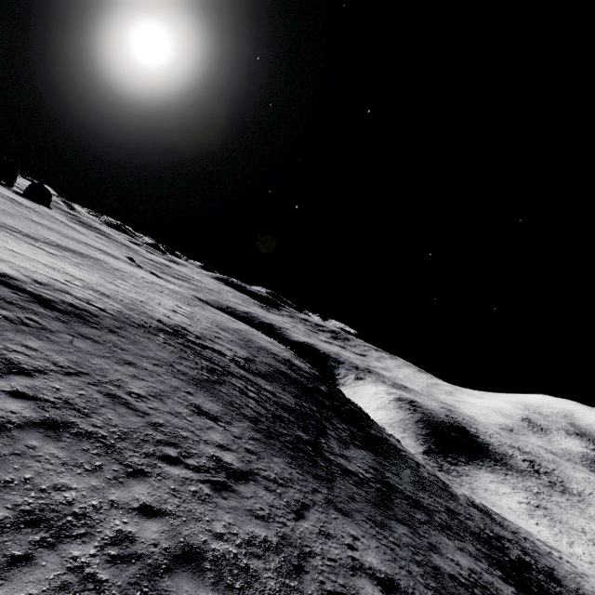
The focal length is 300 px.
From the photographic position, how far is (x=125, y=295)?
21.3 metres

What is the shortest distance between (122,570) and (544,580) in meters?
28.8

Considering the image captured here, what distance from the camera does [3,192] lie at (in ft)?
173

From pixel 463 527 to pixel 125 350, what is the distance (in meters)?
23.5

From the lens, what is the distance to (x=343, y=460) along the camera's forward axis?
16625mm

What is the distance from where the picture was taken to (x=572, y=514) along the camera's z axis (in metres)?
61.5

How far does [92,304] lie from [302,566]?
15062 millimetres

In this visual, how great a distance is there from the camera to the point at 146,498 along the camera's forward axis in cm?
641

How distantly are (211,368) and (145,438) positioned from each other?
336 inches

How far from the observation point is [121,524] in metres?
5.54

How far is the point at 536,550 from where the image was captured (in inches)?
1002

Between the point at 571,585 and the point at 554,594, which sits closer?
the point at 554,594

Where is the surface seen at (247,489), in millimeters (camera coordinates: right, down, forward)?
(-1490, 5752, 8914)

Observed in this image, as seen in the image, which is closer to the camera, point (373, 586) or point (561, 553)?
point (373, 586)

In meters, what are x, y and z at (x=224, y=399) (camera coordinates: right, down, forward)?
(-3.44, 4.79, 14.01)

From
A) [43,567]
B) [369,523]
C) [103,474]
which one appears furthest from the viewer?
[369,523]

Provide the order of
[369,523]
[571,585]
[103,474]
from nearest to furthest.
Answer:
[103,474] < [369,523] < [571,585]

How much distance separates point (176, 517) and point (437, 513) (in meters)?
19.2

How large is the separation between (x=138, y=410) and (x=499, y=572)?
70.9 feet

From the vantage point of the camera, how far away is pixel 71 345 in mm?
10523

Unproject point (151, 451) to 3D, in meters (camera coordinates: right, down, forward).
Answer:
(-3.87, 4.07, 7.87)

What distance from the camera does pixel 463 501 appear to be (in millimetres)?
26172

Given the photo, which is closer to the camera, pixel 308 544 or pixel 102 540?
pixel 102 540
